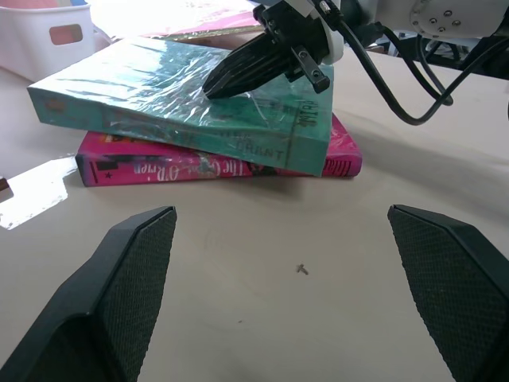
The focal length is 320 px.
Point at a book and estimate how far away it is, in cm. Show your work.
Location: (137, 89)
Endpoints: (59, 71), (330, 124)
Size in the image = sqrt((330 - 59)^2 + (124 - 71)^2) = 276 px
Real size: about 22.2 cm
Distance from the camera = focal length * real size / size in the image = 320 * 22.2 / 276 = 25.7 cm
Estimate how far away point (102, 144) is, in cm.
22.7
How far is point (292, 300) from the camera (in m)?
0.164
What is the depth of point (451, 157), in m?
0.301
